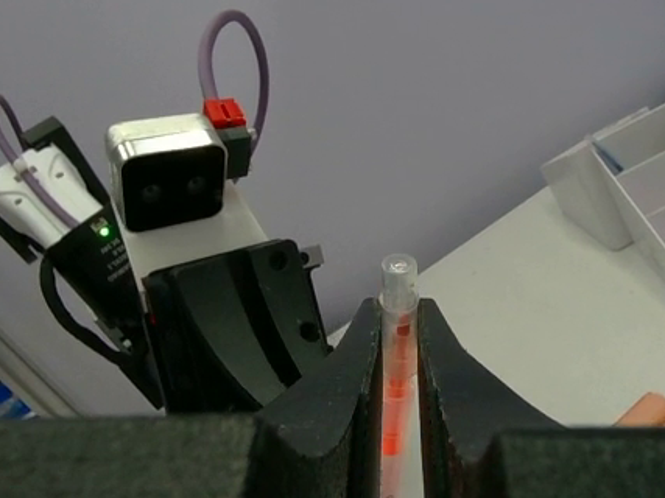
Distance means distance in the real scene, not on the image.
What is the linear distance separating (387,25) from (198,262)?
2.046ft

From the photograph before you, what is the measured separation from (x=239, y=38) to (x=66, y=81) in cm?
20.2

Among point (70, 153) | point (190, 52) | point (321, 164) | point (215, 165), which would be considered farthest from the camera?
point (321, 164)

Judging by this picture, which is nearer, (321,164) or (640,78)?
(321,164)

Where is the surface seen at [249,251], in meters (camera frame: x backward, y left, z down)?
(-0.249, 0.032, 0.001)

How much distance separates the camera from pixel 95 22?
0.715m

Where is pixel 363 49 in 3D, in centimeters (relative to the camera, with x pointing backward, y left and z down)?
(-78.4, -4.0, -25.9)

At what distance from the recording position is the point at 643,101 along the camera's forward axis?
2.930 feet

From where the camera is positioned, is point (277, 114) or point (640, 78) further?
point (640, 78)

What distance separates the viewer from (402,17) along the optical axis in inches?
30.75

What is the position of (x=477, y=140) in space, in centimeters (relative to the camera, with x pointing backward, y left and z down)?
(-85.7, -20.7, -15.5)

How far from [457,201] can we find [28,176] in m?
0.572

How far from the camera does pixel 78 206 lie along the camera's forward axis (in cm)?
47.2

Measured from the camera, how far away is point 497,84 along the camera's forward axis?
2.744 feet

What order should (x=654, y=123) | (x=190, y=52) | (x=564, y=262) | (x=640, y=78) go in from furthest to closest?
(x=640, y=78) → (x=190, y=52) → (x=564, y=262) → (x=654, y=123)

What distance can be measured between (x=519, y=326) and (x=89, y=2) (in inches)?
23.41

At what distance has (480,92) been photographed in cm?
83.5

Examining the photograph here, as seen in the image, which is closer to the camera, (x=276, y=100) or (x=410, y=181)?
(x=276, y=100)

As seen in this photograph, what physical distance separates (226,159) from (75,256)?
11.5 cm

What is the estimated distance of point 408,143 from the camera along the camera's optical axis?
0.838 meters

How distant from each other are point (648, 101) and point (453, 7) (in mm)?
360

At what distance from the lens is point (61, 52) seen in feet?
2.358

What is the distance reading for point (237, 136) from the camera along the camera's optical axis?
0.261 meters
